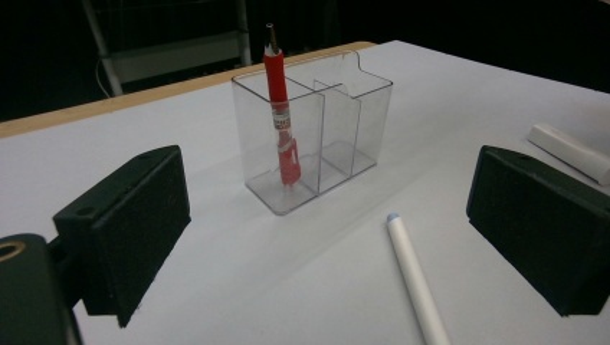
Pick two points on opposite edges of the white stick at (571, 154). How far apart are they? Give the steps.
Physical size ≈ 2.4 cm
Endpoints: (566, 163), (579, 142)
Apparent size = √((579 - 566)² + (163 - 142)²) = 25 px
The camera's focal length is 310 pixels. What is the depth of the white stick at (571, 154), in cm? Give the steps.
Distance from the camera = focal length · physical size / apparent size = 310 · 2.4 / 25 = 29.8 cm
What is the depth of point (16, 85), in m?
1.521
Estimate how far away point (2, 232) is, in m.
0.250
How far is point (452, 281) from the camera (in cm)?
21.6
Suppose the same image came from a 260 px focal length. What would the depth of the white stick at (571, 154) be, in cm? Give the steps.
Distance from the camera = focal length · physical size / apparent size = 260 · 2.4 / 25 = 25.0 cm
